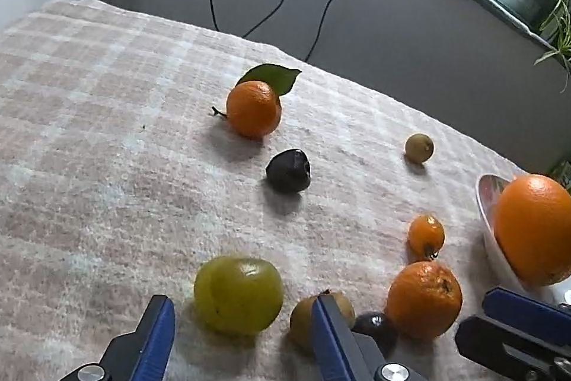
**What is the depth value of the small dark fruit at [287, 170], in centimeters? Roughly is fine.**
20 centimeters from the camera.

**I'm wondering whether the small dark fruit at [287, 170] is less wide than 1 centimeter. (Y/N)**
N

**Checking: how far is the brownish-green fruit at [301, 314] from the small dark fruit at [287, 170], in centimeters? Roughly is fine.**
Somewhere around 9 centimeters.

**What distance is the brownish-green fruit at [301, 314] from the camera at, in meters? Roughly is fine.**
0.14 meters, roughly.

